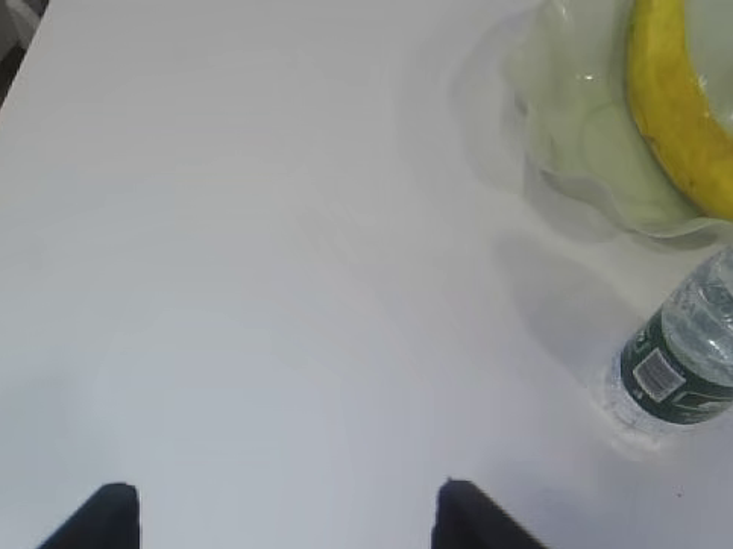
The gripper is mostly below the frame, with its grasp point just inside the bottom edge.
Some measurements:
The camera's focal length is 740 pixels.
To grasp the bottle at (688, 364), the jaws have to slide right.
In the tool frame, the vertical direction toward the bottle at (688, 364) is down.
